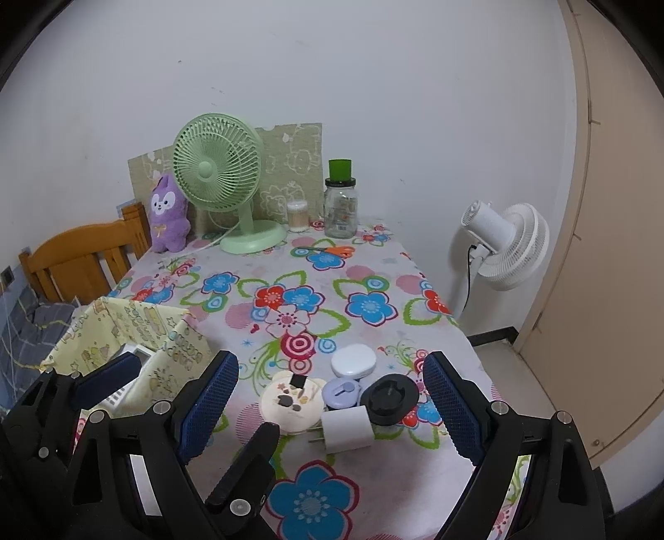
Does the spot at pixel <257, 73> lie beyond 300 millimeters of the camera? yes
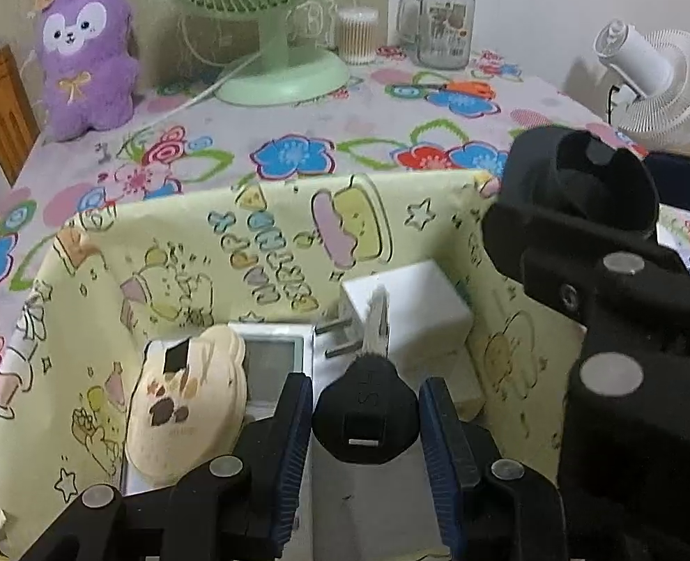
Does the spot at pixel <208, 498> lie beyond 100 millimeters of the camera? no
